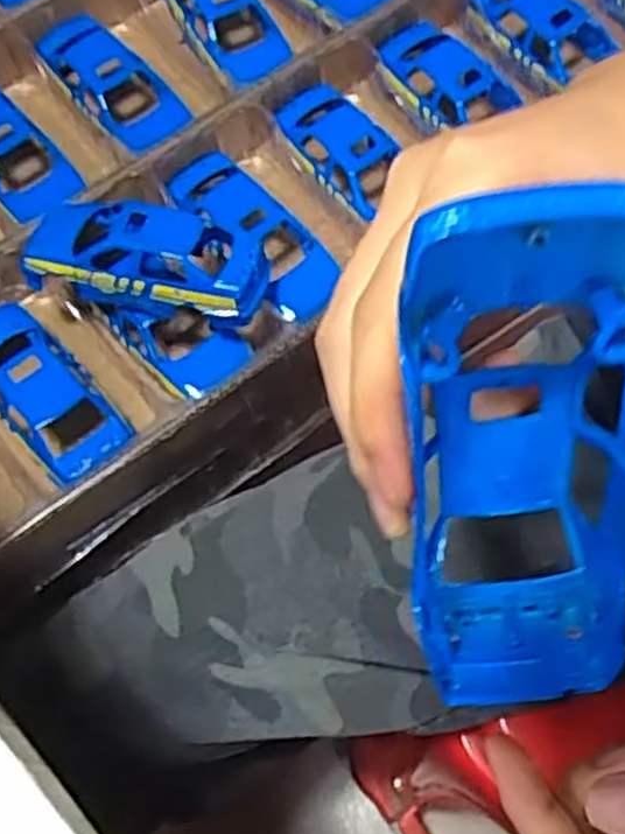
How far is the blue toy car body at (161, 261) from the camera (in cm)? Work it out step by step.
Edge pixels: (25, 242), (270, 282)
True size ≈ 13.4 cm
Size in the image = √((270 - 25)² + (282 - 242)²) = 248 px
Focal length ≈ 890 px
Depth = focal length × true size / size in the image = 890 × 13.4 / 248 = 48.1 cm
